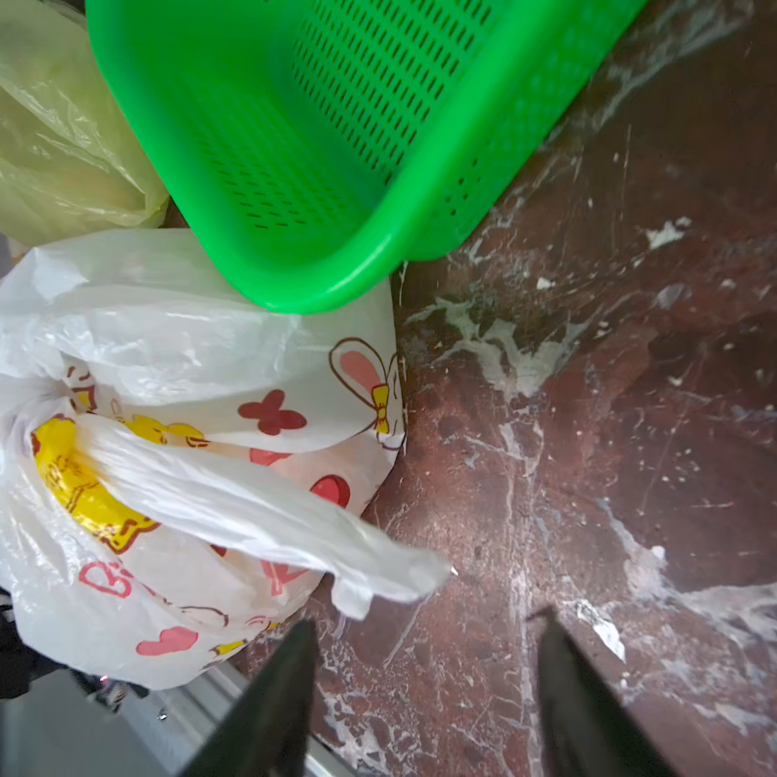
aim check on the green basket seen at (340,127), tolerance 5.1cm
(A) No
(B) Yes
A
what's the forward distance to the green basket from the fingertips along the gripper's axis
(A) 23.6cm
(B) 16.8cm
A
